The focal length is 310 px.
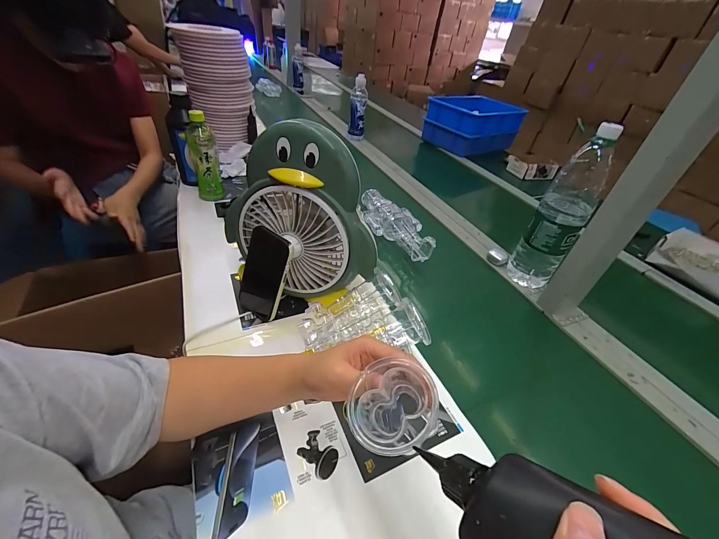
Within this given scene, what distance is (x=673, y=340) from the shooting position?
0.800 metres

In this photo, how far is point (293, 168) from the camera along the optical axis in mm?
427

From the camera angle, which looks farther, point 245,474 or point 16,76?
point 16,76

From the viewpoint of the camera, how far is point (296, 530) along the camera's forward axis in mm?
323

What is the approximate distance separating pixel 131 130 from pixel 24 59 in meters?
0.263

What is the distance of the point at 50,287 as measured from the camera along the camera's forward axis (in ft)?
3.342

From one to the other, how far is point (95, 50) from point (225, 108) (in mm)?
342

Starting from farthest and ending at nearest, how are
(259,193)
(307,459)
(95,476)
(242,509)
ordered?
(259,193) > (307,459) > (242,509) > (95,476)

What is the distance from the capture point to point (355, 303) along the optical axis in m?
0.463

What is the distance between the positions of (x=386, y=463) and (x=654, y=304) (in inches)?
34.87

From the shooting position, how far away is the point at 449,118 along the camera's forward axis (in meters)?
1.278

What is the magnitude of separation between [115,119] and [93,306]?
650mm

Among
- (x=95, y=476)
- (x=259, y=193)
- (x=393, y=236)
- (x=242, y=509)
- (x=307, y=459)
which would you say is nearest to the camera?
(x=95, y=476)

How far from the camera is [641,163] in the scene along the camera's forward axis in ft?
1.454

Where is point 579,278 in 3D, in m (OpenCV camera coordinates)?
(0.400, 0.017, 0.564)

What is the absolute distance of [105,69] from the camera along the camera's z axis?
0.939 metres

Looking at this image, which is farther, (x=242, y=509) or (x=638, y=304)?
(x=638, y=304)

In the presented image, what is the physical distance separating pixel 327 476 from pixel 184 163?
2.588ft

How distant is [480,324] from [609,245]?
1.269ft

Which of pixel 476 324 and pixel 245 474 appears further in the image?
pixel 476 324

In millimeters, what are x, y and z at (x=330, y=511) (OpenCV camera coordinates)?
(-31, 261, 336)

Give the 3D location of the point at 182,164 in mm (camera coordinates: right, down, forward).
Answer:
(-459, -272, 806)

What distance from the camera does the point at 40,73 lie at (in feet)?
2.780
